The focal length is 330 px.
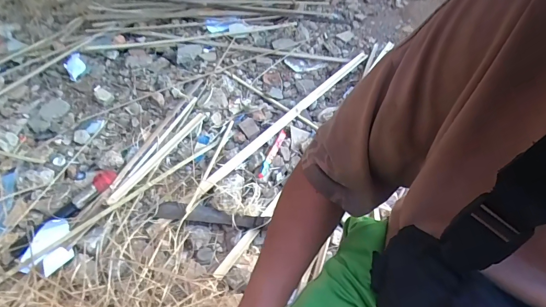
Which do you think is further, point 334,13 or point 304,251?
point 334,13

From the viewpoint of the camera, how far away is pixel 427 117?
0.263 metres

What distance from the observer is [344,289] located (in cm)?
41.8

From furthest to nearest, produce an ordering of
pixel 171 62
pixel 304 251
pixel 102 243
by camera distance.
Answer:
pixel 171 62 > pixel 102 243 > pixel 304 251

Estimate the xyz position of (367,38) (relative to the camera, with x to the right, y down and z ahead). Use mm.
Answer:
(364, -444, 1257)

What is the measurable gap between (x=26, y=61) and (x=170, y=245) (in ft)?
3.753

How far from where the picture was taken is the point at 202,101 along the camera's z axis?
3.567 feet

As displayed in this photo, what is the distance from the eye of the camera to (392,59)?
0.278 metres

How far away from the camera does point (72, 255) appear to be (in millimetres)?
773

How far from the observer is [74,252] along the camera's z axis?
782 mm

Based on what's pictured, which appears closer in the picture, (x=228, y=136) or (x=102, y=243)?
(x=102, y=243)

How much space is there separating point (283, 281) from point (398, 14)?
134.0 centimetres

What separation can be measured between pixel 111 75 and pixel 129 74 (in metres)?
0.105

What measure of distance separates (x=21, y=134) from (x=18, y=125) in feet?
0.162

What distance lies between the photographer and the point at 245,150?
948mm

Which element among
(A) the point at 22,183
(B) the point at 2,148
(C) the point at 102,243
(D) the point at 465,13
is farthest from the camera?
(B) the point at 2,148

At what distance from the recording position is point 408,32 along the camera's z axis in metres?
1.328

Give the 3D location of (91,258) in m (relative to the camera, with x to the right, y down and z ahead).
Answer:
(-0.442, 0.256, 0.794)

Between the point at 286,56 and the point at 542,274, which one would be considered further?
the point at 286,56

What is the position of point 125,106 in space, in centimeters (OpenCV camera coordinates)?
(-51.4, -16.3, 113.9)

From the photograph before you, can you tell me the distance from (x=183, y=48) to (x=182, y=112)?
0.368 meters

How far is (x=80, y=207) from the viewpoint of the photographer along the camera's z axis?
2.937 ft

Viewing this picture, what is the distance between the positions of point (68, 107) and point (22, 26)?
31.53 inches
